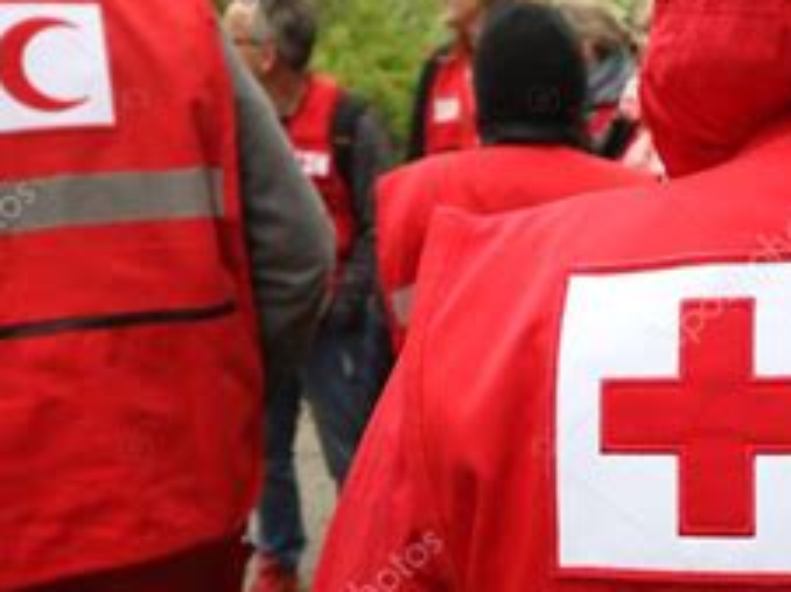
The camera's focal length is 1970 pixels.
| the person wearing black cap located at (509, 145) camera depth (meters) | 3.78 |
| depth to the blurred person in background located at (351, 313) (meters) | 4.48 |
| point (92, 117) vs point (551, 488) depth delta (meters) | 0.73 |
